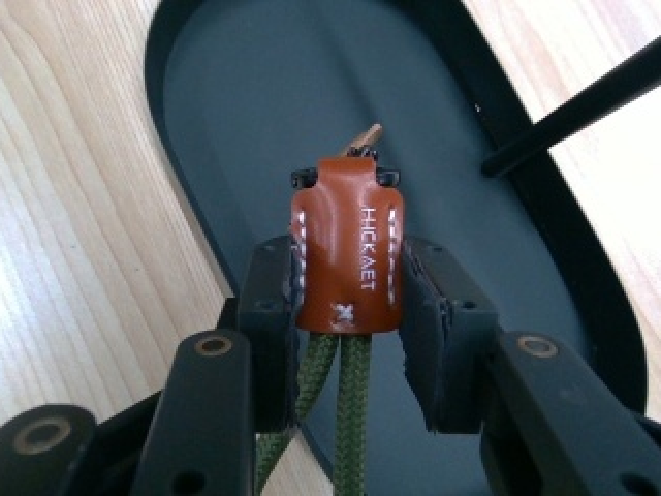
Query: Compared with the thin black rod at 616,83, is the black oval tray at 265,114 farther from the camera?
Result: yes
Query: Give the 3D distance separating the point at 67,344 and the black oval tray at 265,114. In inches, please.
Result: approximately 5.6 in
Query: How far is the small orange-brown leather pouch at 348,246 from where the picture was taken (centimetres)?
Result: approximately 9.0 cm
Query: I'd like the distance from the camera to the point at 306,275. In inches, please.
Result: approximately 3.6 in
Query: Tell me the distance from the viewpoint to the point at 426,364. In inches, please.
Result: approximately 3.2 in
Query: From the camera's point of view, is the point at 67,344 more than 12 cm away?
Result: yes
